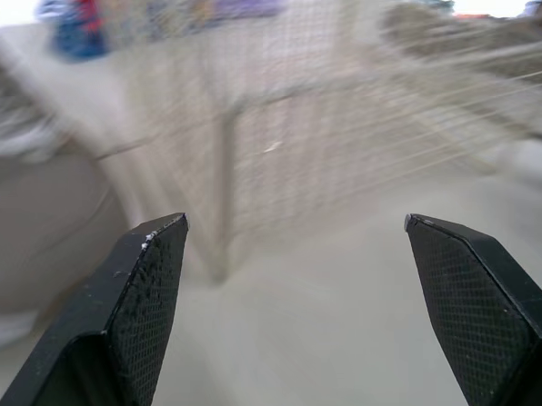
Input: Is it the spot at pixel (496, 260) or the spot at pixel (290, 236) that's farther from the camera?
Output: spot at pixel (290, 236)
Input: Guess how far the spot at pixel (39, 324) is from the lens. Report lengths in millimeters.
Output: 157
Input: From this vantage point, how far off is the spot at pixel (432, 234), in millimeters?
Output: 90
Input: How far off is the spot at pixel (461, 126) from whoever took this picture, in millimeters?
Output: 301
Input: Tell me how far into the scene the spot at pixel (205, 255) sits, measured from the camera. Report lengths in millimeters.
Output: 197
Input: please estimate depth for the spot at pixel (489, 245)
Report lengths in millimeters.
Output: 73
